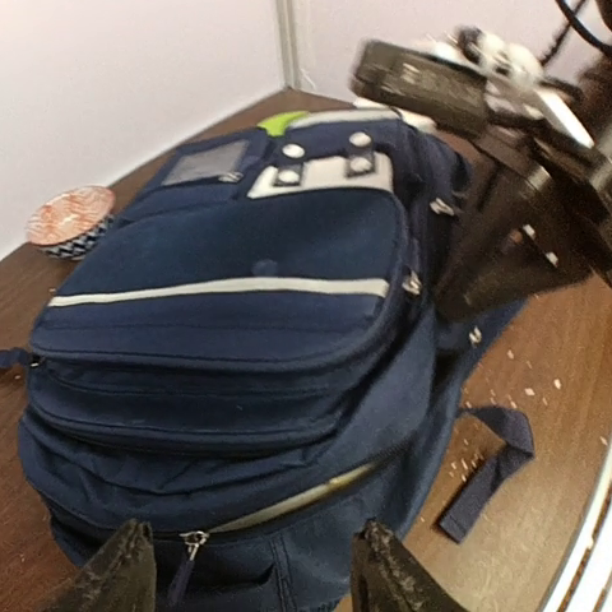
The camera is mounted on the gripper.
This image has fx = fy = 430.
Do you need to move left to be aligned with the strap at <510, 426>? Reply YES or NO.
NO
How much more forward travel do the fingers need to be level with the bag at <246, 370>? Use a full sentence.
The forward distance from the fingertips along the approach axis to the bag at <246, 370> is 88 mm.
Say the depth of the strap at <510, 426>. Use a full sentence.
The distance between the lens and the strap at <510, 426> is 292 mm.
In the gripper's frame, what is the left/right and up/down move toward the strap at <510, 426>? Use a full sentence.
In the tool frame, pointing the fingers straight at the strap at <510, 426> calls for a shift of 208 mm right and 112 mm down.
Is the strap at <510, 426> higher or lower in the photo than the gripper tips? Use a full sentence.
The strap at <510, 426> is higher in the photo.
